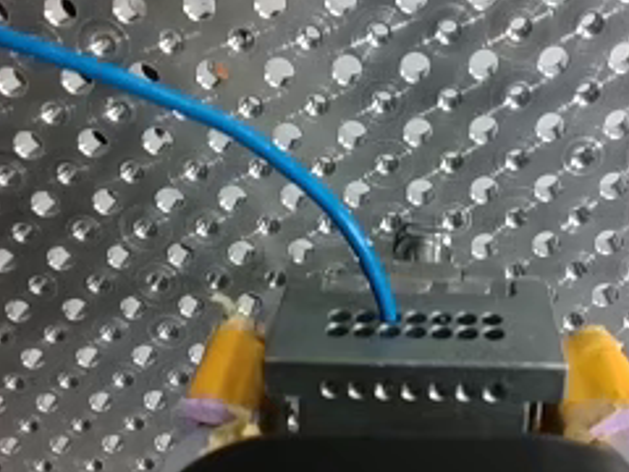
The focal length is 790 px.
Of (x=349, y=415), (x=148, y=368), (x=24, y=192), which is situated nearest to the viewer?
(x=349, y=415)

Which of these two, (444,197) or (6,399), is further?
(6,399)

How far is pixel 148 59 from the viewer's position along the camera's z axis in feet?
0.782

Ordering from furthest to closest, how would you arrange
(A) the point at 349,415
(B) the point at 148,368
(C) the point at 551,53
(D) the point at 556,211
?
(B) the point at 148,368 → (D) the point at 556,211 → (C) the point at 551,53 → (A) the point at 349,415

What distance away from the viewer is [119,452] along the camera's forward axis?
12.28 inches

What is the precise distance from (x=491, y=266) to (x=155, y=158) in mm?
112

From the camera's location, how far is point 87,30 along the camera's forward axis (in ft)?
0.777

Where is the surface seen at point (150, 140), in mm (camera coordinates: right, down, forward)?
(-50, -30, 251)

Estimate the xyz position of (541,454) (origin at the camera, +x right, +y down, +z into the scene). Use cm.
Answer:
(2.5, 2.4, 8.5)

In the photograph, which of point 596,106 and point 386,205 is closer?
point 596,106

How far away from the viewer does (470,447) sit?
0.085 meters

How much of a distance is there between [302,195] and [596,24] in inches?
4.01

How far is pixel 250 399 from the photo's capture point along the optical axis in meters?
0.112

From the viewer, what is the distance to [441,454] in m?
0.086

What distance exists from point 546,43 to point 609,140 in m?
0.036

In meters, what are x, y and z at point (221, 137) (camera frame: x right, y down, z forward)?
(-0.028, -0.030, 0.248)

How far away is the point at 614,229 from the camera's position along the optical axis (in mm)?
243

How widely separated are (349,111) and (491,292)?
0.436ft

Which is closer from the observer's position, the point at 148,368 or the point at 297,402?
the point at 297,402

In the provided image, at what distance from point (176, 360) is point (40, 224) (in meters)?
0.065

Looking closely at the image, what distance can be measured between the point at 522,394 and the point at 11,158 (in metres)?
0.206

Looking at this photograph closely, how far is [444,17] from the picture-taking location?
0.723 feet

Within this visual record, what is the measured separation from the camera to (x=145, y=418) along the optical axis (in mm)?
303
